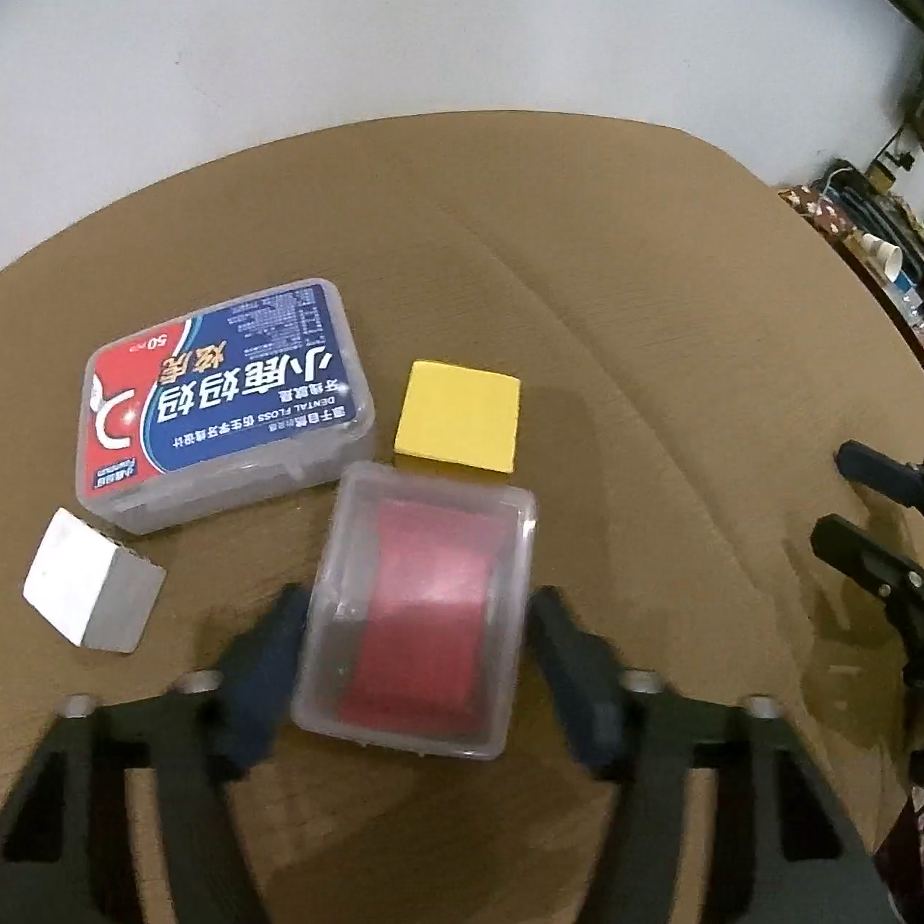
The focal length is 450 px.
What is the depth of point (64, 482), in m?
0.123
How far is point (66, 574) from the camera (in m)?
0.081
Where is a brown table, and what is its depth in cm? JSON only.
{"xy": [642, 336], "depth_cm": 15.9}
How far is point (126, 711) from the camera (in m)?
0.063
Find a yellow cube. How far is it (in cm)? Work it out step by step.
Position in the image: (458, 416)
Endpoints: (400, 412), (518, 427)
Span in the image = sqrt((518 - 400)^2 + (427 - 412)^2) = 119 px
True span ≈ 2.7 cm
Depth = focal length * true span / span in the image = 450 * 2.7 / 119 = 10.2 cm
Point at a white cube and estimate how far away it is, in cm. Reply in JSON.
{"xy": [89, 586], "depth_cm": 8.2}
